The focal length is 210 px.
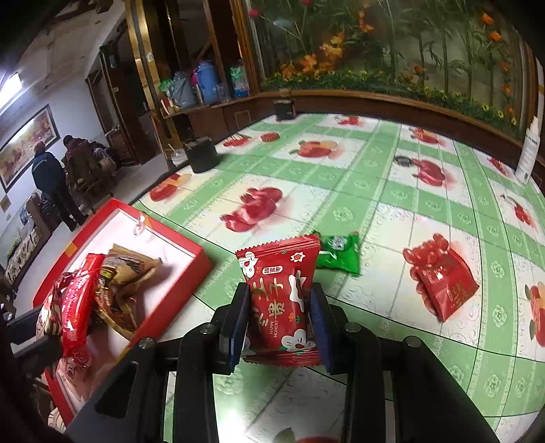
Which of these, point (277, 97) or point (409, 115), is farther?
point (277, 97)

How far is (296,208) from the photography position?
242 millimetres

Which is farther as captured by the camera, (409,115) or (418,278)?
(409,115)

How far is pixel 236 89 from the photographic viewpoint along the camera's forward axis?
1.22 meters

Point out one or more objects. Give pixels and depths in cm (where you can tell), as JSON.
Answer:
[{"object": "box", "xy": [170, 289], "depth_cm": 15.2}, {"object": "red snack packet", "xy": [280, 283], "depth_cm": 10.6}, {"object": "white bottle", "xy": [530, 153]}, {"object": "green packet", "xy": [339, 254], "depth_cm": 16.7}]

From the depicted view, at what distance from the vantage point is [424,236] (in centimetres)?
18.1

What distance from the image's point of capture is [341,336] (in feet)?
0.25

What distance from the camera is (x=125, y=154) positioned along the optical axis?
2882mm

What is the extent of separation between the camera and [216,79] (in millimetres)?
1208

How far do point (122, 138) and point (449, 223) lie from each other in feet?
13.77

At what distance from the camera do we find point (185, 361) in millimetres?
57

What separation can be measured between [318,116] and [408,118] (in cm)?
69.9

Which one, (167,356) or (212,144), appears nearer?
(167,356)

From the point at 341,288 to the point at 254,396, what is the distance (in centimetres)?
10.8

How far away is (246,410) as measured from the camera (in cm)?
10.5

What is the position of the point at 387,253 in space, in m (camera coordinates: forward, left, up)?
(0.177, -0.103, -0.017)

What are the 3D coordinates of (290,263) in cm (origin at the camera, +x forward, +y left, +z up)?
(11.1, -0.6, -1.5)

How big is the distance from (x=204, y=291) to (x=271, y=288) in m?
0.10
